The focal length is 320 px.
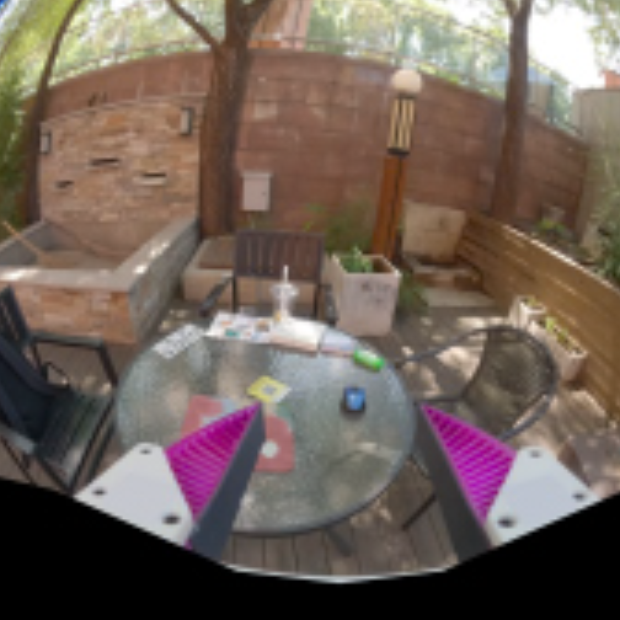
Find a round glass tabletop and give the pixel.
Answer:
(278,378)

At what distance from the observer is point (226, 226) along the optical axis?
3.656m

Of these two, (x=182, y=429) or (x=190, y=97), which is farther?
(x=190, y=97)

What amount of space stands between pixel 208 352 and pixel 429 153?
3.709 metres

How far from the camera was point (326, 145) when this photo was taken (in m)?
3.389

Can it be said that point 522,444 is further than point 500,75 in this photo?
No

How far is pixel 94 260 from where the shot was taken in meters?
3.271

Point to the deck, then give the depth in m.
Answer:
(370,525), 1.152 m

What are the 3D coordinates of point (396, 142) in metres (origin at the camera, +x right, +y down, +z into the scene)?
(0.676, -1.345, 2.276)

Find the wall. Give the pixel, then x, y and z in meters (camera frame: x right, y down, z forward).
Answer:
(297, 145), at (-0.180, -1.871, 3.368)

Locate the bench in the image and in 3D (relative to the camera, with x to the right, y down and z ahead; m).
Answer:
[584,315], at (2.205, 0.087, 1.899)

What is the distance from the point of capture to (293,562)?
3.219ft

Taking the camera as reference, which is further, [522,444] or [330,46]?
[330,46]

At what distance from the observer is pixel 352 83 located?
3.027 m

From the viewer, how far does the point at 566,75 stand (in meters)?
2.711

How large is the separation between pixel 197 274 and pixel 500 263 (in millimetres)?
3035

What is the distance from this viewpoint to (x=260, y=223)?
12.359ft

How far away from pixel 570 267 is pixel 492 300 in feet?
4.004

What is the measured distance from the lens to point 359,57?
2844 mm

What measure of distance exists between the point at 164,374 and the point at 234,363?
0.682 feet

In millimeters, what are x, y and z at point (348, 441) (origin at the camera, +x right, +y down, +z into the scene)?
(83, 301, 695)
